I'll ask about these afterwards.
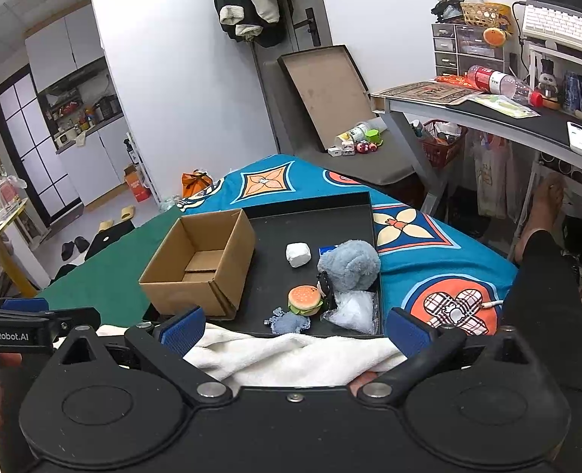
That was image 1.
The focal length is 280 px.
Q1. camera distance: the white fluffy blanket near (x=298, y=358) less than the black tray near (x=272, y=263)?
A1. Yes

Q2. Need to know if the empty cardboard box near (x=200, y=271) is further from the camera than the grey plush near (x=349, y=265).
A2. Yes

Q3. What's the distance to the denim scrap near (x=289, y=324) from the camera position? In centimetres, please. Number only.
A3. 40.0

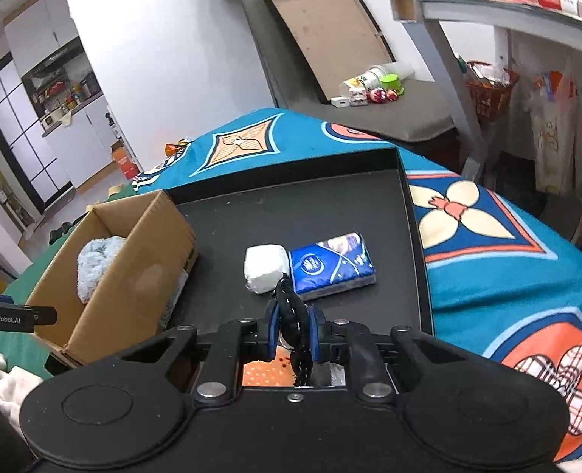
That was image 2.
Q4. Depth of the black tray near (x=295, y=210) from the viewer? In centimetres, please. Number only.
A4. 34.0

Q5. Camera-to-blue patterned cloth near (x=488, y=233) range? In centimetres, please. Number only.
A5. 23.8

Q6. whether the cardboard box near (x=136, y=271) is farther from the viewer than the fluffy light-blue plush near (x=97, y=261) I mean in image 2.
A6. No

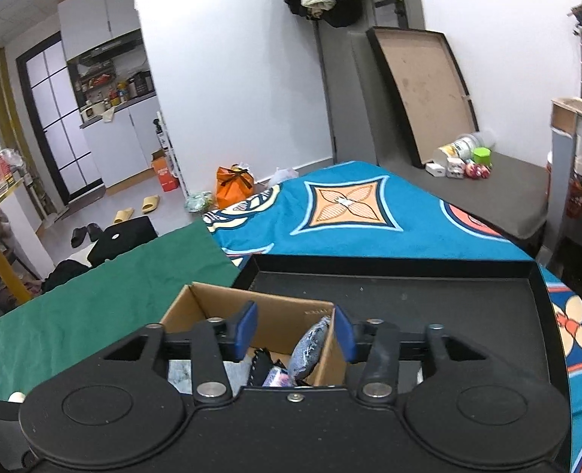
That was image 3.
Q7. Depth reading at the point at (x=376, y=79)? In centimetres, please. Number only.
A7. 62.7

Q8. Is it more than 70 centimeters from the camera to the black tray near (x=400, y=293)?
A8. No

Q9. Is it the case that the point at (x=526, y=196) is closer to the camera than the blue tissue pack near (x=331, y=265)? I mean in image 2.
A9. No

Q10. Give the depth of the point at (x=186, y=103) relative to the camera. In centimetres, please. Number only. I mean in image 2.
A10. 138.4

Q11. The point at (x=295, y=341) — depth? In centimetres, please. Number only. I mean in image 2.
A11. 12.0

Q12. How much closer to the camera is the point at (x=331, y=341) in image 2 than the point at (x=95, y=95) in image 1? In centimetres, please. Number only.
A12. 213.4

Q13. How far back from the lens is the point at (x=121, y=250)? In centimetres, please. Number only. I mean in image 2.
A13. 21.7

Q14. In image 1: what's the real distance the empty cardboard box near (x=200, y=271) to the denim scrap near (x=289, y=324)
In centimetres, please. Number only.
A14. 24.0

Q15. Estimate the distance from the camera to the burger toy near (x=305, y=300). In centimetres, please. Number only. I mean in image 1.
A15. 40.9

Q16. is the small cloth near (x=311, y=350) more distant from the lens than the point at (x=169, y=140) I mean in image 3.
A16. No

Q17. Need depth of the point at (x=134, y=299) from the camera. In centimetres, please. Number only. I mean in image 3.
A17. 42.4

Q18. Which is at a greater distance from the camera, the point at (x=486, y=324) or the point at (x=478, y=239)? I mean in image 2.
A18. point at (x=478, y=239)

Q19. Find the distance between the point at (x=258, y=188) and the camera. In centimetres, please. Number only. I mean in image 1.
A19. 80.4

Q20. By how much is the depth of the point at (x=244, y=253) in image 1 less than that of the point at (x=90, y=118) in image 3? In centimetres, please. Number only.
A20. 136.3

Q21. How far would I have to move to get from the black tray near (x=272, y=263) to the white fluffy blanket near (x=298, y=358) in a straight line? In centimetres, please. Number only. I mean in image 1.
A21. 23.9

